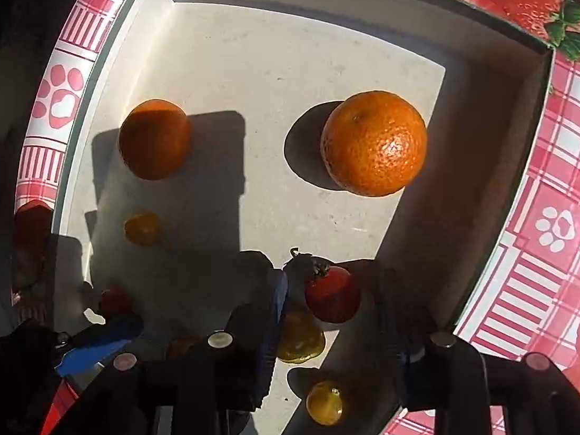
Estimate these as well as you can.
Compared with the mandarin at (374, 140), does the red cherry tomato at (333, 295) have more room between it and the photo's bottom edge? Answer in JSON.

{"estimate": "no"}

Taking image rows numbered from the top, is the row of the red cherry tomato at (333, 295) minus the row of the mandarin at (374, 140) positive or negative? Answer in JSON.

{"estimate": "positive"}

